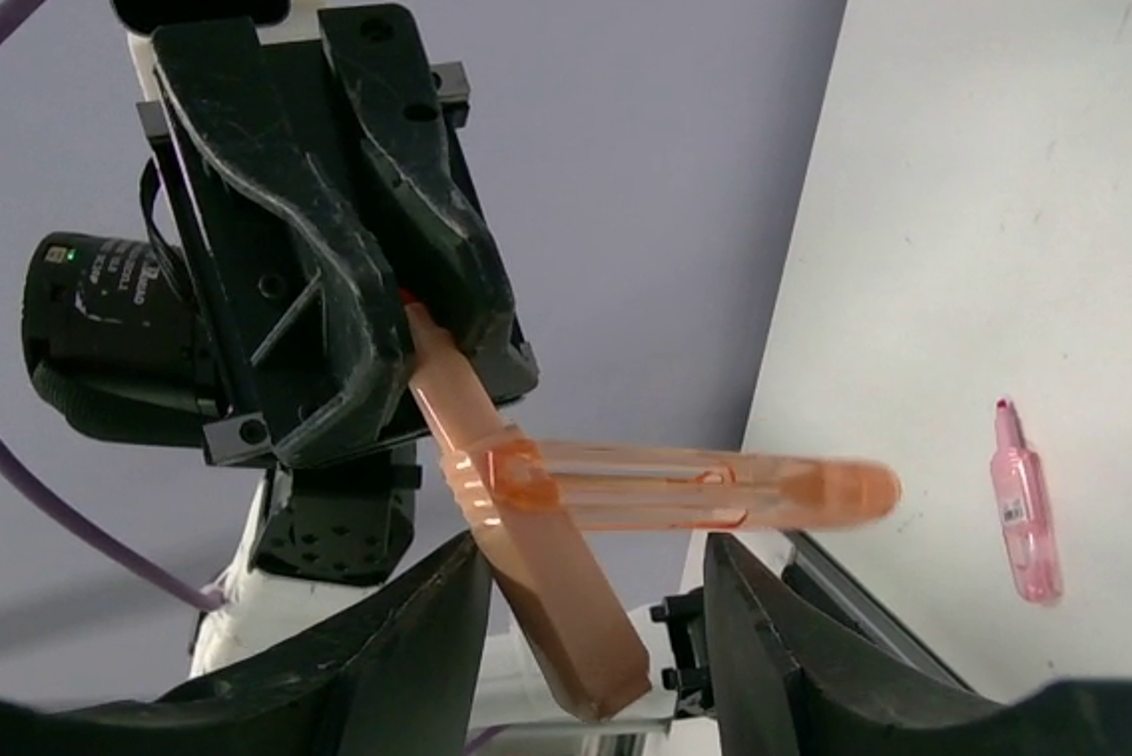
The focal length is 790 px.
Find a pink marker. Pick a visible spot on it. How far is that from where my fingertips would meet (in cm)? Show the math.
Where the fingertips would meet: pixel (594, 547), depth ~ 14.9 cm
Pink marker: pixel (1017, 467), depth ~ 43.8 cm
Ahead = object depth - fingertip depth = 43.8 - 14.9 = 28.9 cm
Right of the fingertips ~ 22.7 cm
Down from the fingertips ~ -0.7 cm
Distance = sqrt(ahead**2 + right**2 + down**2) = sqrt(28.9**2 + 22.7**2 + (-0.7)**2) = 36.8 cm
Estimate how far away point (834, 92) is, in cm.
67.5
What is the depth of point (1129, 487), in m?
0.38
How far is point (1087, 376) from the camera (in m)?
0.41
